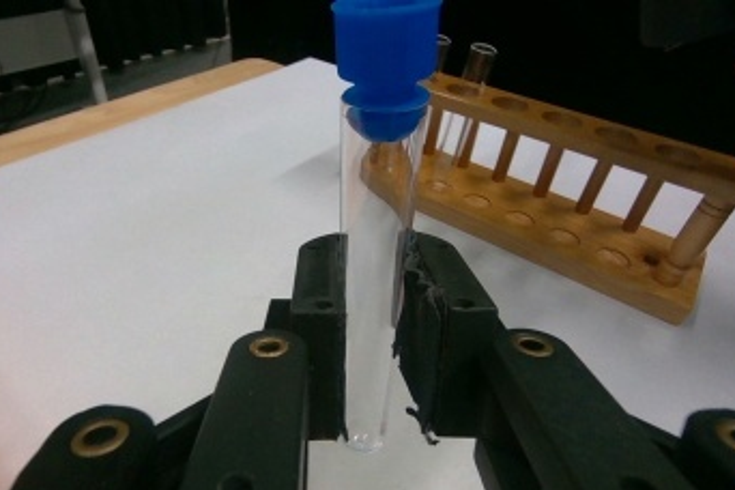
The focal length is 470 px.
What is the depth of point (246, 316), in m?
0.254
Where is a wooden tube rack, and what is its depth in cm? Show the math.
Pixel: (641, 265)
Endpoints: (567, 275), (610, 124)
Span in pixels = √((610 - 567)² + (275 - 124)²) = 157 px
True span ≈ 9.0 cm
Distance = focal length · true span / span in pixels = 470 · 9.0 / 157 = 26.9 cm
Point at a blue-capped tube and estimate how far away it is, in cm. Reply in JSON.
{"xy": [387, 29], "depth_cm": 5.7}
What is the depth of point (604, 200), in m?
0.358
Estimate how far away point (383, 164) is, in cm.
6.9
